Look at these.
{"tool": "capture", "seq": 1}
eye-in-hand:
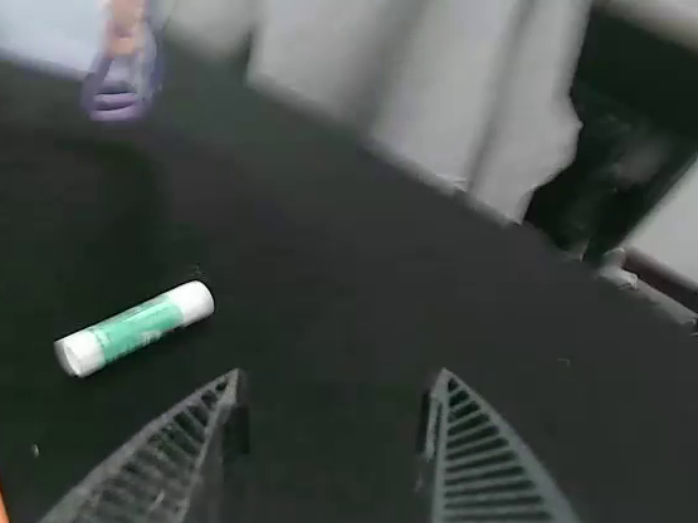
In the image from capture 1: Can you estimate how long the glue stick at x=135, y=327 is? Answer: 8.6 cm.
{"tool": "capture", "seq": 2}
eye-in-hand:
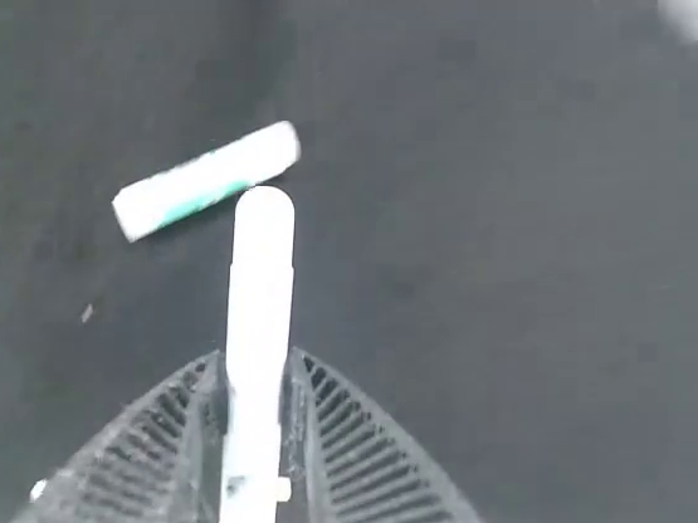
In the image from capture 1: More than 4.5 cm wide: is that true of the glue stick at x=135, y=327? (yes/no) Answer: No.
